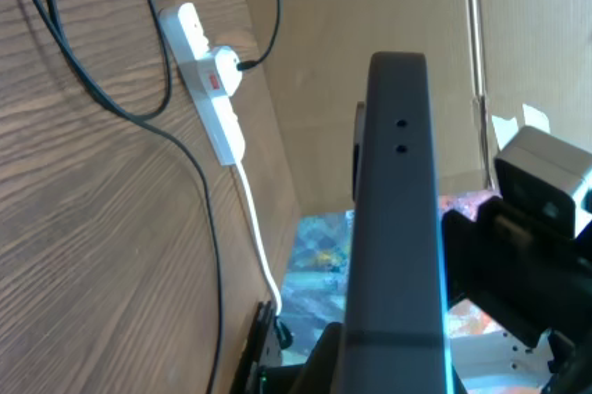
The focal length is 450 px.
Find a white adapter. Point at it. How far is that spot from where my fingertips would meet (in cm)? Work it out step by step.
Where the fingertips would meet: pixel (355, 345), depth ≈ 9.5 cm
White adapter: pixel (209, 65), depth ≈ 51.7 cm
Ahead = object depth − fingertip depth = 51.7 − 9.5 = 42.2 cm
Right of the fingertips ≈ -17.2 cm
Down from the fingertips ≈ -17.1 cm
Distance = √(ahead² + right² + down²) = √(42.2² + (-17.2)² + (-17.1)²) = 48.7 cm
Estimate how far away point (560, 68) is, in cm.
93.2
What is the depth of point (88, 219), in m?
0.330
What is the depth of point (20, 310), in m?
0.261
